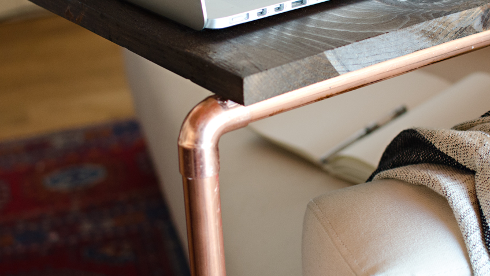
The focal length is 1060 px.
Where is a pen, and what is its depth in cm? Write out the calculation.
Location: (364, 132)
Endpoints: (319, 159), (405, 106)
Apparent span = √((405 − 319)² + (159 − 106)²) = 101 px
Actual span ≈ 9.8 cm
Distance from the camera = focal length × actual span / apparent span = 1060 × 9.8 / 101 = 102.9 cm
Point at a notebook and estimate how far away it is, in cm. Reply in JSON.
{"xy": [383, 105], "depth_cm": 108.1}
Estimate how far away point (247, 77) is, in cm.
65.3
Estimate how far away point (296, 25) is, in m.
0.708
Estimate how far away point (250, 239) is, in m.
0.923
